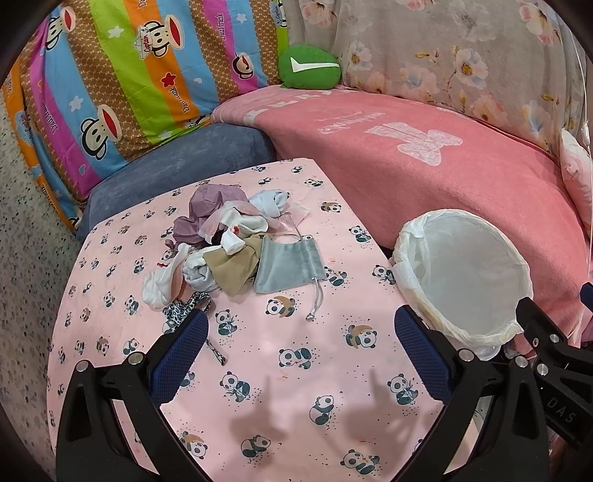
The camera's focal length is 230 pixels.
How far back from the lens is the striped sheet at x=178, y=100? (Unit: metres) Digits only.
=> 0.747
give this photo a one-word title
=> tidying
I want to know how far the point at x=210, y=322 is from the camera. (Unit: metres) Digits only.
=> 0.259
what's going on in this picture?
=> a robot gripper is held over a cloth-covered table with a small pile of crumpled fabric items on it, next to a lined bin and some covered seating.
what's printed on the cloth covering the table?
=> it has little cartoon pandas all over it.
